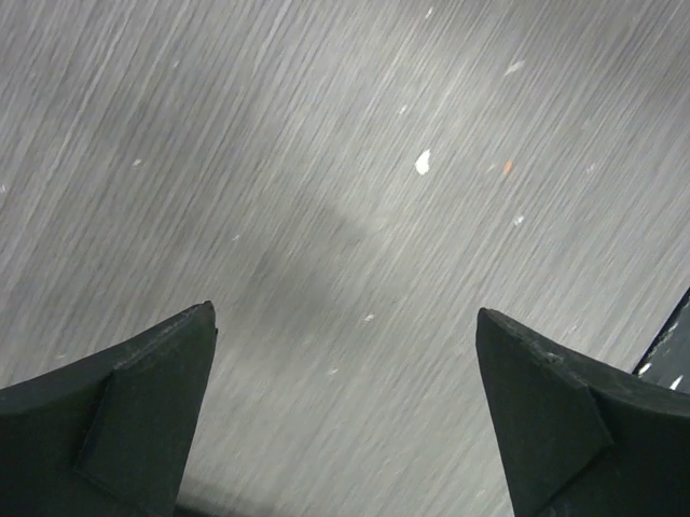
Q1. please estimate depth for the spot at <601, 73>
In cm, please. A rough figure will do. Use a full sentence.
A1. Seen from the camera, the spot at <601, 73> lies at a depth of 24 cm.

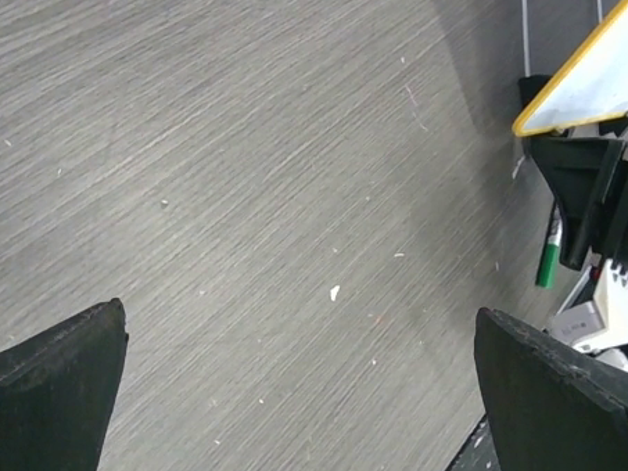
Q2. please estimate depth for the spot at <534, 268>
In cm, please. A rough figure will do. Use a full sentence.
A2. Seen from the camera, the spot at <534, 268> lies at a depth of 55 cm.

